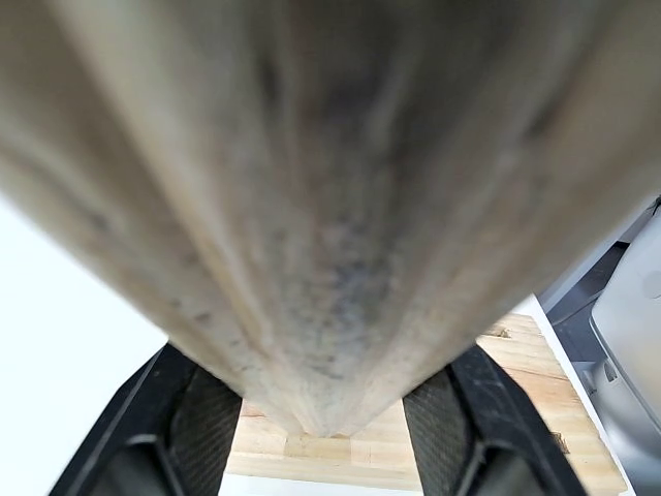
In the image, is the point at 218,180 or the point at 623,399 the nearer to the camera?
the point at 218,180

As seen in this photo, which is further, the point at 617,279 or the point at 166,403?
the point at 617,279

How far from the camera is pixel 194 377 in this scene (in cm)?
6.2

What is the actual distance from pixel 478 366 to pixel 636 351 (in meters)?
0.279

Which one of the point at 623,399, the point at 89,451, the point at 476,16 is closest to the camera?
the point at 476,16

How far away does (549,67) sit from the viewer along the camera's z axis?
0.029 metres

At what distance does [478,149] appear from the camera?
0.034 metres

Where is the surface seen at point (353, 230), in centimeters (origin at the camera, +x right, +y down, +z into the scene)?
(0.3, -0.5, 4.1)

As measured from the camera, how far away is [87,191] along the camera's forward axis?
3.7cm

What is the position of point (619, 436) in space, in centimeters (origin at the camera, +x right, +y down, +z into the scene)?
(24.7, 14.2, 26.4)

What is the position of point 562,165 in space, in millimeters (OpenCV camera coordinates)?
(27, -12, 37)

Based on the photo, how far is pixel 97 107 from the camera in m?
0.031

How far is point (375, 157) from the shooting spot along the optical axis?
34 mm

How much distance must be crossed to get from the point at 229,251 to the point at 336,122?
0.022 meters

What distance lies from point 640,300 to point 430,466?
0.285 meters

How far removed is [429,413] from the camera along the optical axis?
0.068m

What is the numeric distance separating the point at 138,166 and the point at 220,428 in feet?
0.193

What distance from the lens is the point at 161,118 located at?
0.032 meters

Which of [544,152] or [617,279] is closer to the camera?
[544,152]

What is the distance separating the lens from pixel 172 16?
0.087ft

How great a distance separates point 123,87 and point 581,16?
4.2cm

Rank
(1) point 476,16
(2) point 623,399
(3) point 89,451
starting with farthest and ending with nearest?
(2) point 623,399, (3) point 89,451, (1) point 476,16
